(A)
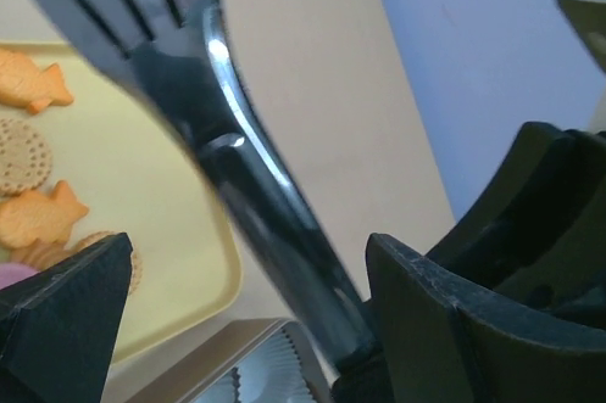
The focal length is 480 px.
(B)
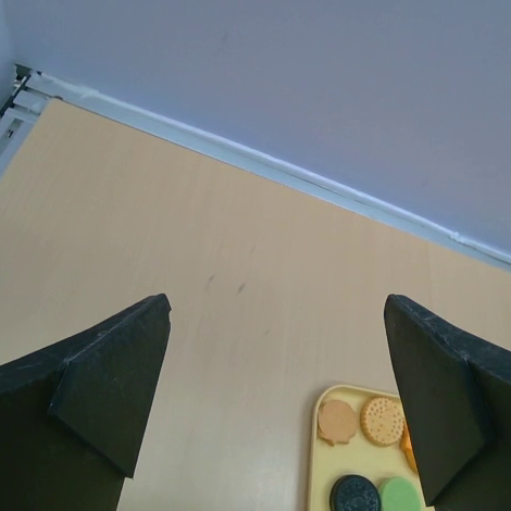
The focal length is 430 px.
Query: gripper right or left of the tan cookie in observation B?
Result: left
